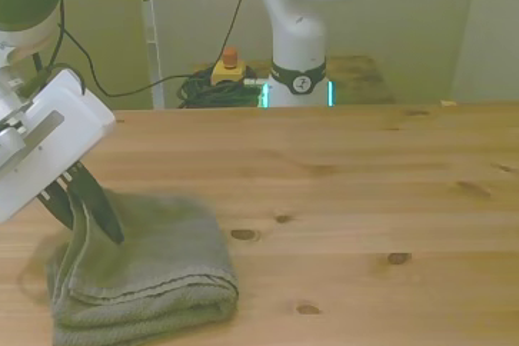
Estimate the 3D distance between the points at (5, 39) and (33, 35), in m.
0.03
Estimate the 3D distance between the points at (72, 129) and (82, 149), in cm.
2.3
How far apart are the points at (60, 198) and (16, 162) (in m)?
0.06
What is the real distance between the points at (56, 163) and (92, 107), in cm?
7.6
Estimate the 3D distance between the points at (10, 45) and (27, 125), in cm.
9.3
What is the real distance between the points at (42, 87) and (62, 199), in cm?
12.7
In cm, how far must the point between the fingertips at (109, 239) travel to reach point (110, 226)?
2.2
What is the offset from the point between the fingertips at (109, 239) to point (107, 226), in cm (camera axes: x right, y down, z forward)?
0.2, -1.7, -1.8
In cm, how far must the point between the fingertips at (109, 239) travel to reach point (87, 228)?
2.7
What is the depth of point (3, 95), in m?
0.58
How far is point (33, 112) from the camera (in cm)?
58.7
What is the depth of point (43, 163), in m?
0.61
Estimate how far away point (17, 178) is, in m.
0.62
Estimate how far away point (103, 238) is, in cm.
64.8
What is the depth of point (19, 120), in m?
0.60
